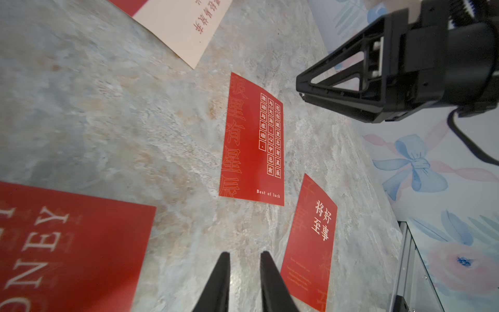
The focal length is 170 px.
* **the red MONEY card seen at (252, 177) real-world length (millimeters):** 142
